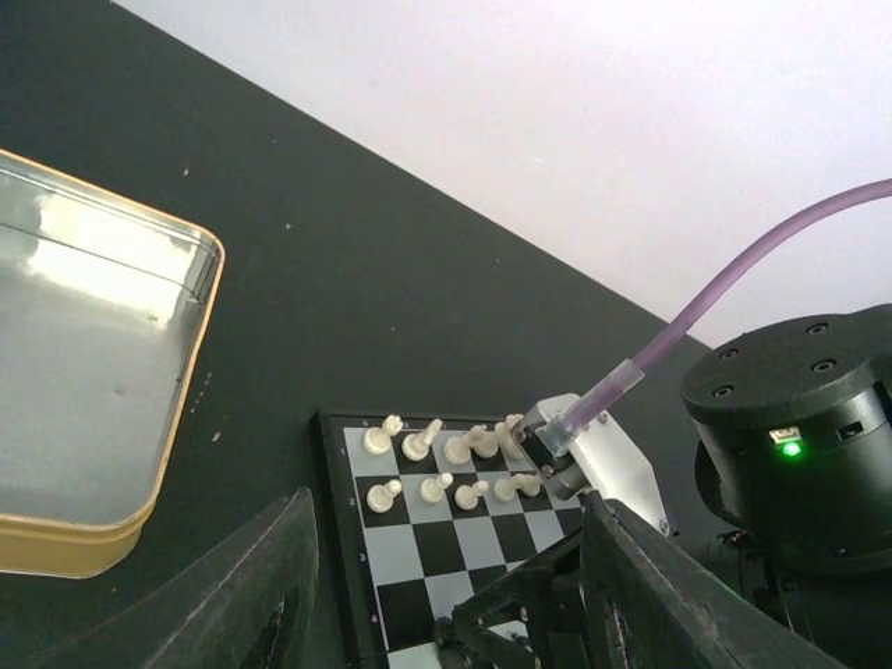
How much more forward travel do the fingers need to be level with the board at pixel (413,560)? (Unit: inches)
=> 6
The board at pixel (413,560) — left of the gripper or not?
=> Yes
